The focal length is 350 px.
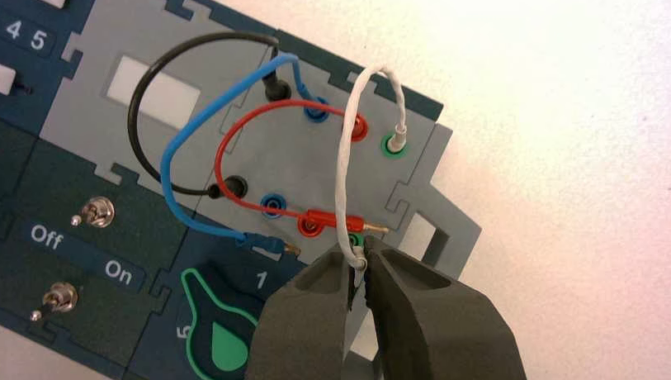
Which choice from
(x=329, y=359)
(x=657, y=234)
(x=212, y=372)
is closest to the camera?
(x=329, y=359)

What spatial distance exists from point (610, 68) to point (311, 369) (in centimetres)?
32.1

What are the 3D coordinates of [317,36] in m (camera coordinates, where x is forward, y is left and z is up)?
(0.275, 0.014, 0.121)

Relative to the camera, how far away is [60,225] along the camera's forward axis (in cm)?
20.0

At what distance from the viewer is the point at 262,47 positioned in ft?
0.625

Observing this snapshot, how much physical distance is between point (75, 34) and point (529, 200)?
0.322 metres

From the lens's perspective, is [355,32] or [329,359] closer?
[329,359]

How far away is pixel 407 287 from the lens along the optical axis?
89 mm

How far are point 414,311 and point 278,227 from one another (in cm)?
12.7

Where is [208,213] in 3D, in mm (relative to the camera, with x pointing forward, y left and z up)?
(196, 70, -13)

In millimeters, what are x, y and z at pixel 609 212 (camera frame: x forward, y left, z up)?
(270, -215, -18)

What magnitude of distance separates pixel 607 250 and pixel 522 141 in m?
0.109

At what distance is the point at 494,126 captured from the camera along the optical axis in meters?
0.272

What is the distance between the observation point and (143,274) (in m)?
0.198

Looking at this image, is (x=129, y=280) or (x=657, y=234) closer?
(x=129, y=280)

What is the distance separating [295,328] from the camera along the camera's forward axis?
2.83 inches

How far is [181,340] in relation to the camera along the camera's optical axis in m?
0.199

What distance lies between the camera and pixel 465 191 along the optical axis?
27.5 cm

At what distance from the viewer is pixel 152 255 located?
0.198 m

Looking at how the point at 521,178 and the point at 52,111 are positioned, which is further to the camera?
the point at 521,178

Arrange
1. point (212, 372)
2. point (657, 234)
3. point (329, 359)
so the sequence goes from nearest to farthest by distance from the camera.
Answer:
1. point (329, 359)
2. point (212, 372)
3. point (657, 234)

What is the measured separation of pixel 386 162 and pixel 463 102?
0.401 ft

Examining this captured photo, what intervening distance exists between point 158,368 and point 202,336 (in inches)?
1.94
